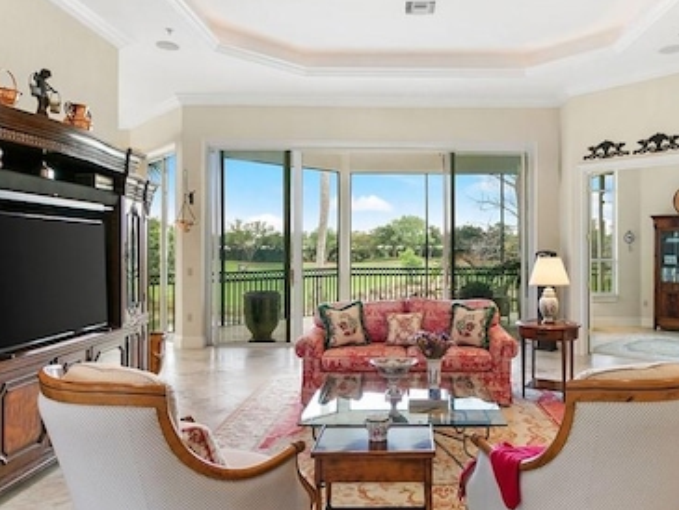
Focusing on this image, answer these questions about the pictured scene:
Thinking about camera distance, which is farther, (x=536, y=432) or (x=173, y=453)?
(x=536, y=432)

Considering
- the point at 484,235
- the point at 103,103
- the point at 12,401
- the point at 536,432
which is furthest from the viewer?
the point at 484,235

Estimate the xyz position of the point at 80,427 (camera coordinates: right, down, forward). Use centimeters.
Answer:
(-79, 53, 189)

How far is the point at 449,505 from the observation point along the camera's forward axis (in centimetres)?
301

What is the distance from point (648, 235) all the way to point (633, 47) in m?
4.72

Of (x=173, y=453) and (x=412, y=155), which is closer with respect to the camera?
(x=173, y=453)

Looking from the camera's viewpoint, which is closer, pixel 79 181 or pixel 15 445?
pixel 15 445

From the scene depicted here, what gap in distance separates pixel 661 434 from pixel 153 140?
25.2 feet

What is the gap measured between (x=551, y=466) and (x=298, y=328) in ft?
19.4

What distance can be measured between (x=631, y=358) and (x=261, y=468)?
581 centimetres

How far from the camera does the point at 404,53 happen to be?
6.13 metres

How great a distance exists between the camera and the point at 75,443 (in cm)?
194

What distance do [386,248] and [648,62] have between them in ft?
12.8

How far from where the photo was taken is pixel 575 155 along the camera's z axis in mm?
6459

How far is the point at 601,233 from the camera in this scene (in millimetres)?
8714

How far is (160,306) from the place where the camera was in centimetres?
863

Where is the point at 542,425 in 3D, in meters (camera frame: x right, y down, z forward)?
(1.57, 1.31, 4.18)

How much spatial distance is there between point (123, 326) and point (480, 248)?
450 centimetres

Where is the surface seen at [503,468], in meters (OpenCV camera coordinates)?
(0.60, 0.78, 2.01)

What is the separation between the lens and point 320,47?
606 centimetres

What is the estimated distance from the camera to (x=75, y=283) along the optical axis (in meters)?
4.17

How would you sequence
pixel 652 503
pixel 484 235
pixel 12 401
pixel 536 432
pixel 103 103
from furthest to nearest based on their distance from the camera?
pixel 484 235
pixel 103 103
pixel 536 432
pixel 12 401
pixel 652 503

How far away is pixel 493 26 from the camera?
17.3ft
